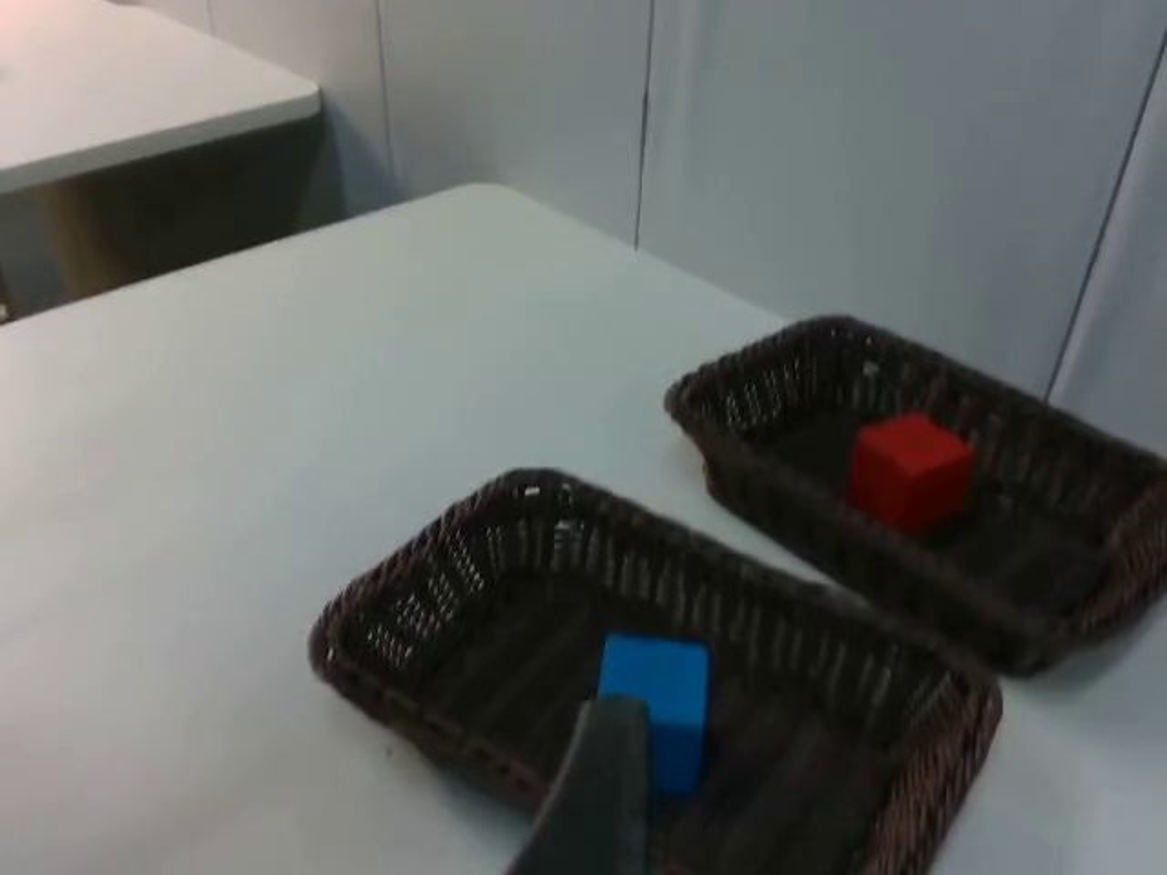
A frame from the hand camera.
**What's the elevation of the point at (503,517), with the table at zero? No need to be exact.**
Its height is 5cm.

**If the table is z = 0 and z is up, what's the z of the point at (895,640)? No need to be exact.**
Its height is 6cm.

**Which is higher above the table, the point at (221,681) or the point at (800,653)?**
It's the point at (800,653).

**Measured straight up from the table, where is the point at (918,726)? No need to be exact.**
It's 4cm up.

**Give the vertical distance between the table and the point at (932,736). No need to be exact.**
It's 4cm up.

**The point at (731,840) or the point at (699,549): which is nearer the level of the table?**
The point at (731,840) is lower.

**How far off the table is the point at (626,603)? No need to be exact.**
It's 2cm up.

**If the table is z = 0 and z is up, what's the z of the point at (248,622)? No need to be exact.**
Its height is 0cm.

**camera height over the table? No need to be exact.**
It's 45cm up.

